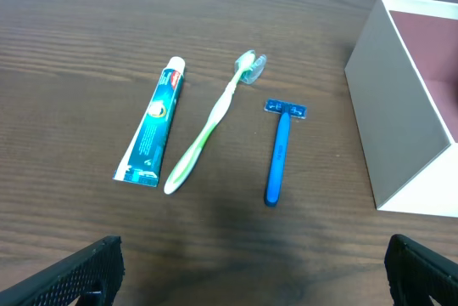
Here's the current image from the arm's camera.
The blue razor at pixel (276, 106) lies roughly 21 centimeters from the fingertips.
Projected onto the approach axis, the distance from the fingertips to the toothpaste at pixel (139, 168) comes to 12 centimeters.
The lateral shift required before the jaws line up with the toothpaste at pixel (139, 168) is 9 centimeters to the left.
